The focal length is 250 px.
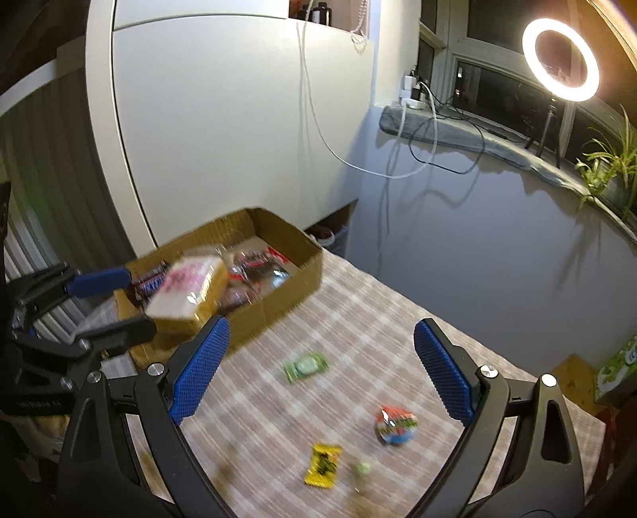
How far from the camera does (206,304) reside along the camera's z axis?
0.237 m

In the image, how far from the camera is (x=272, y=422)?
20.0cm

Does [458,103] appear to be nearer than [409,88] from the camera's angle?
No

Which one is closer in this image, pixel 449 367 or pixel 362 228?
pixel 449 367

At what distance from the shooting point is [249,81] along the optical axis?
334 millimetres

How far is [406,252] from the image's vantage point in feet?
2.571

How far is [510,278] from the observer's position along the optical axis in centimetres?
54.8

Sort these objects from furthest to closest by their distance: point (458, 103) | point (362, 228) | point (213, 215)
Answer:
point (458, 103), point (362, 228), point (213, 215)

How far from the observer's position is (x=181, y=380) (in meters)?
0.064

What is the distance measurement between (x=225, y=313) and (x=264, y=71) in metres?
0.400

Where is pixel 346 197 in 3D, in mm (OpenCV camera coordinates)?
(81, -172, 756)

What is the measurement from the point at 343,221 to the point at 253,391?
2.379 ft

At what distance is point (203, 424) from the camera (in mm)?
184

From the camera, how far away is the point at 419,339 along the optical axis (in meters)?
0.105

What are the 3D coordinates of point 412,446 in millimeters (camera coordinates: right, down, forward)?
(94, 198, 179)

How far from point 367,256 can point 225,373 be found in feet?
2.456

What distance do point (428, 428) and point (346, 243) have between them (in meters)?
0.793

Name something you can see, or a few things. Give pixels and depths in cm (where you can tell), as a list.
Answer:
- green packet [306, 366]: 24.9 cm
- green box [616, 370]
- round red-and-blue snack [395, 424]: 18.6 cm
- cardboard box [281, 291]: 27.0 cm
- yellow packet [323, 464]
